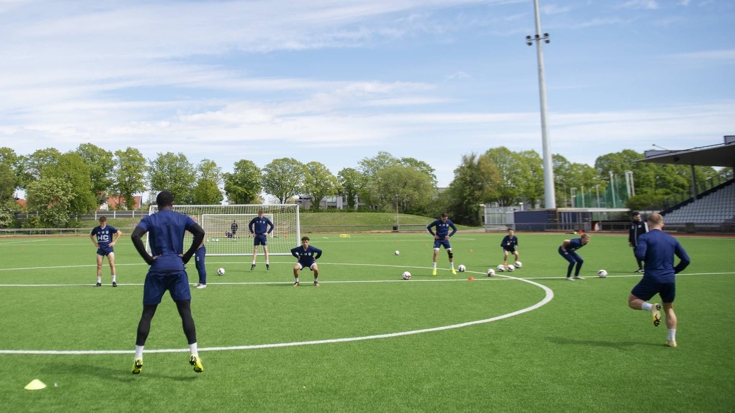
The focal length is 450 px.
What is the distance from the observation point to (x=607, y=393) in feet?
15.2

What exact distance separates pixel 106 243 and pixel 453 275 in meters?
10.4

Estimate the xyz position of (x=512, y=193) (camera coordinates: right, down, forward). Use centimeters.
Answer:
(2579, -228, 7956)

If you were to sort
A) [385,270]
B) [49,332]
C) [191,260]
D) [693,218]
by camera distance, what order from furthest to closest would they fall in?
1. [693,218]
2. [191,260]
3. [385,270]
4. [49,332]

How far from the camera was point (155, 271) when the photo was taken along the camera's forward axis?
211 inches

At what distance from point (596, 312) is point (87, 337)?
8942 millimetres

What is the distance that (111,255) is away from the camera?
13.1 metres

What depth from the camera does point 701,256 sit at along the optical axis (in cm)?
1908

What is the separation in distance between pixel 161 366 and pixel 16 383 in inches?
59.2

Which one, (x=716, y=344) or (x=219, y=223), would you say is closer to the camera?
(x=716, y=344)

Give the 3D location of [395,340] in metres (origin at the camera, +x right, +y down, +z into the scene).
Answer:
(0.42, 2.03, 6.75)

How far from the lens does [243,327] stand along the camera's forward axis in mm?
7715

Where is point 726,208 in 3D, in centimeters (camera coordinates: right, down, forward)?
(3205, 19, 3988)

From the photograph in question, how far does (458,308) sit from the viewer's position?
358 inches

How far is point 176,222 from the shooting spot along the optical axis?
557 centimetres

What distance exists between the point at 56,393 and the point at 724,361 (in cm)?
785

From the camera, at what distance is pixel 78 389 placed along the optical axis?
4918 mm

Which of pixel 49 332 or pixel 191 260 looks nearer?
pixel 49 332

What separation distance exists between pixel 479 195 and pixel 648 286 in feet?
223

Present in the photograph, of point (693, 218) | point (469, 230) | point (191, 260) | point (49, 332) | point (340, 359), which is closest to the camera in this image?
point (340, 359)

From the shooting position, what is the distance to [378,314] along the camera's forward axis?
8.55 meters

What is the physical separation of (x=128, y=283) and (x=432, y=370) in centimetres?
1115
